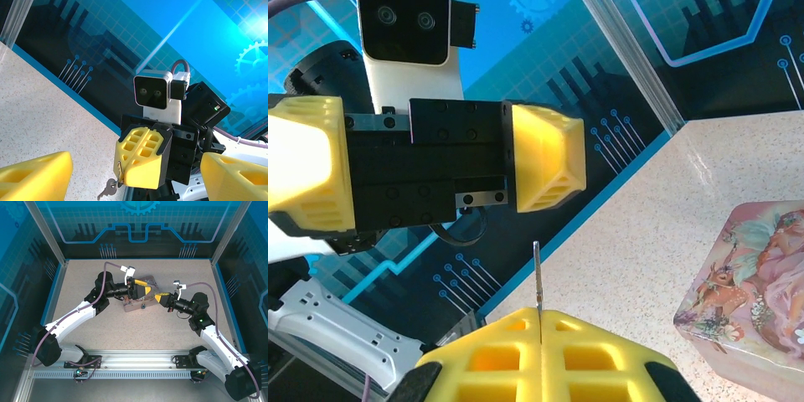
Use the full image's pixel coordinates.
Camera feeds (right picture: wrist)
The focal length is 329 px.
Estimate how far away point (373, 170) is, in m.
0.167
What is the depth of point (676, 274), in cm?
48.4
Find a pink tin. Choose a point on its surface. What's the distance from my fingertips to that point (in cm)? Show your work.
Where the fingertips would meet: pixel (541, 326), depth ≈ 9.3 cm
Pink tin: pixel (754, 284), depth ≈ 29.8 cm
Ahead = object depth − fingertip depth = 29.8 − 9.3 = 20.5 cm
Right of the fingertips ≈ 19.7 cm
Down from the fingertips ≈ 3.9 cm
Distance = √(ahead² + right² + down²) = √(20.5² + 19.7² + 3.9²) = 28.7 cm
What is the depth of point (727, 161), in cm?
60.6
